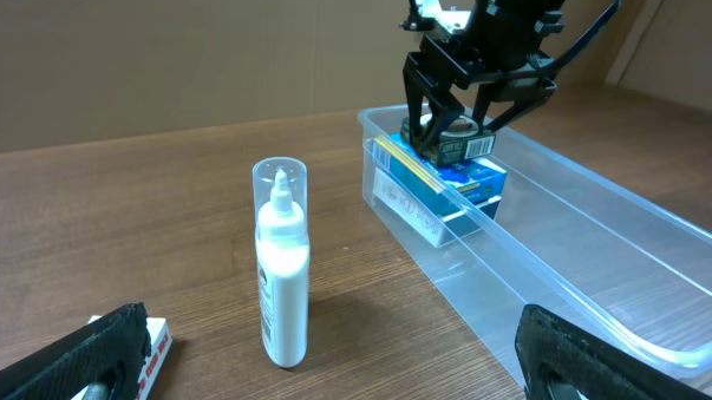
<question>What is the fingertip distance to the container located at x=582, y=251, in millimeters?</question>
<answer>About 368 millimeters.</answer>
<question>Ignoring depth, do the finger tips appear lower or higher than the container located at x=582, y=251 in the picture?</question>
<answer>In the picture, the finger tips appear lower than the container located at x=582, y=251.</answer>
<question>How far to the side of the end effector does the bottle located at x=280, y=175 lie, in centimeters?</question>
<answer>That's 2.8 centimeters left.</answer>
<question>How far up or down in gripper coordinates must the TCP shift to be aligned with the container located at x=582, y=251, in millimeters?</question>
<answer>Move 146 millimeters down.</answer>
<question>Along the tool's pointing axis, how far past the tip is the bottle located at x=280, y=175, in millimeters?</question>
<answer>114 millimeters from the fingertips.</answer>
